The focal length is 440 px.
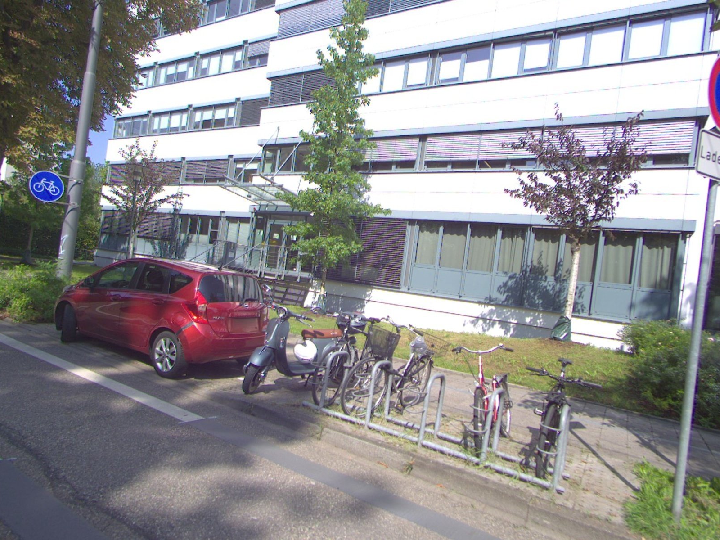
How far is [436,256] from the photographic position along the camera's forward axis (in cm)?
1625

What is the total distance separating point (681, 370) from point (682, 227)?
6826mm

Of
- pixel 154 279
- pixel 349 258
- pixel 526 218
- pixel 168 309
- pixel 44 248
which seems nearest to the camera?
pixel 168 309

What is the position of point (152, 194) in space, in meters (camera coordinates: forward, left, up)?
(22.97, 10.75, 3.77)

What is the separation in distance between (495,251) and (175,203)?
17.4 m

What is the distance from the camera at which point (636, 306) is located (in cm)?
1289

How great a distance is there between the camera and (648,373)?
25.5ft

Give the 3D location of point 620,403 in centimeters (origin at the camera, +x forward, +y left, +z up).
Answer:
(743, -434, -215)

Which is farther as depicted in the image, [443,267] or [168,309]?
[443,267]

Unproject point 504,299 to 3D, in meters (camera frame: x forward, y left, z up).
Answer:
(14.76, -4.77, -0.92)

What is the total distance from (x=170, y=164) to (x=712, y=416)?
25838 mm

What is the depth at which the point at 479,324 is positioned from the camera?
1503cm

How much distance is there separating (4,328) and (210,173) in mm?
18983

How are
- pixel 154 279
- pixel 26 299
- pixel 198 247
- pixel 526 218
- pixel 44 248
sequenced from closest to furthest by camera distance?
pixel 154 279 → pixel 26 299 → pixel 526 218 → pixel 198 247 → pixel 44 248

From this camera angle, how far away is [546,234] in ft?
47.4

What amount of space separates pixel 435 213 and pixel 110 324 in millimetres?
11841

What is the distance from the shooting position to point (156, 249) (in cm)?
2728

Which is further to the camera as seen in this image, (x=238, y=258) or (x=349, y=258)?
(x=238, y=258)

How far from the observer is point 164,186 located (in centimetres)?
2718

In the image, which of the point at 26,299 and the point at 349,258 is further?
the point at 349,258

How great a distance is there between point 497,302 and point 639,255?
4214 millimetres

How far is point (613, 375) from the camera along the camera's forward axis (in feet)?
27.9

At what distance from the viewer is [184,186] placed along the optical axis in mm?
26241
